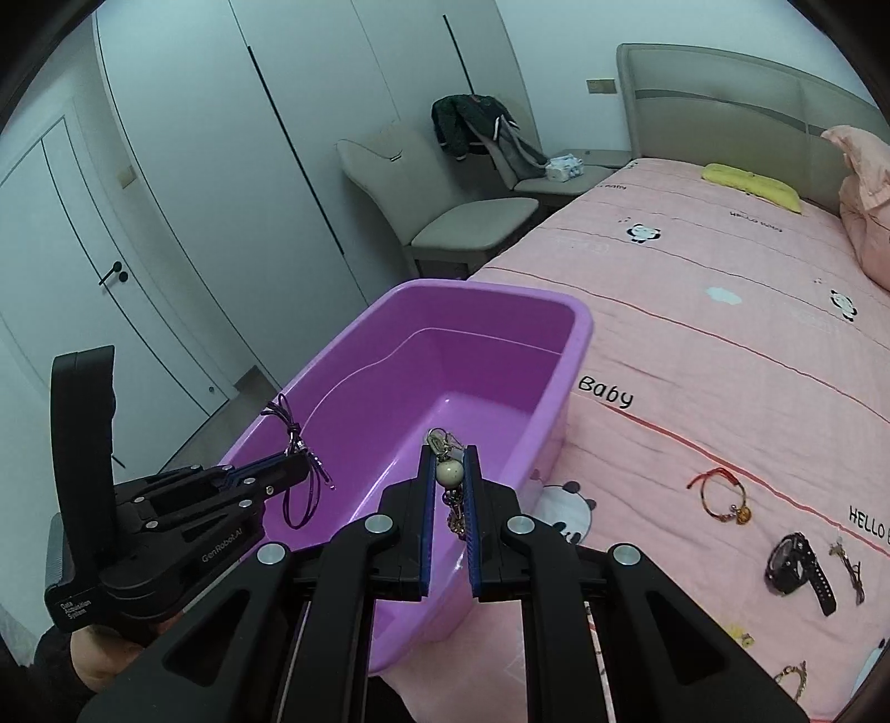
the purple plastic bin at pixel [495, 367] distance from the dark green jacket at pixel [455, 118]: 1304 mm
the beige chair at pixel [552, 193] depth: 1193 mm
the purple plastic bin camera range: 425 mm
